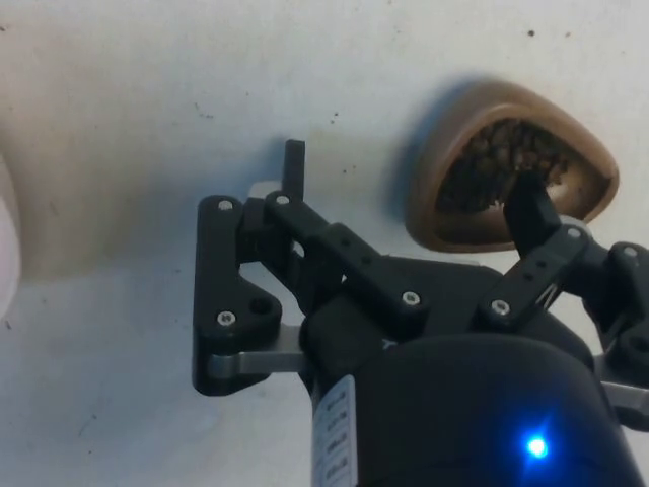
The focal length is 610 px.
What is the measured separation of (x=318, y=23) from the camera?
0.730 feet

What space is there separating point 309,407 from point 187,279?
12.1 centimetres

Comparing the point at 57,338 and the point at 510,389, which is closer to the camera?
the point at 510,389

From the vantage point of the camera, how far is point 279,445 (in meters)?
0.38

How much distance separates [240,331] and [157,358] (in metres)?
0.19

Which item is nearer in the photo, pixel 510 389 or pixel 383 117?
pixel 510 389

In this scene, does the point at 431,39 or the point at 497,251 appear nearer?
the point at 431,39

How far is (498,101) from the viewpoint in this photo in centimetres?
23.3

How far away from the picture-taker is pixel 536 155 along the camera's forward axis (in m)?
0.27

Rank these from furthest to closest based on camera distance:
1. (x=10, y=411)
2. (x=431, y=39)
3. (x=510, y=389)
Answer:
(x=10, y=411) → (x=431, y=39) → (x=510, y=389)

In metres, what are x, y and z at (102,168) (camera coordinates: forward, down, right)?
(0.243, -0.033, -0.088)

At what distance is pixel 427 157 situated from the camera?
0.25 m

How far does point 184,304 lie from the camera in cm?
29.4

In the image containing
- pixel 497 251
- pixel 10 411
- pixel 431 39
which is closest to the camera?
pixel 431 39

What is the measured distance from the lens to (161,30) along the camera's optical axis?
215mm

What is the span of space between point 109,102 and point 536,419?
0.612 feet

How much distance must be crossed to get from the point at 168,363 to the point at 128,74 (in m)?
0.15

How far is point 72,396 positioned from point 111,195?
127 millimetres

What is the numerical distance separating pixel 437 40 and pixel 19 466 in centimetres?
31.3

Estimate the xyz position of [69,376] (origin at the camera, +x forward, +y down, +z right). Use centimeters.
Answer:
(31.1, 6.1, -12.8)

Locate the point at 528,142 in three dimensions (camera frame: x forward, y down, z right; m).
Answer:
(0.259, -0.047, 0.084)

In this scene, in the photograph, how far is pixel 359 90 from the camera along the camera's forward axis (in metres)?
0.24

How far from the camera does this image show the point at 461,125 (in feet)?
0.78
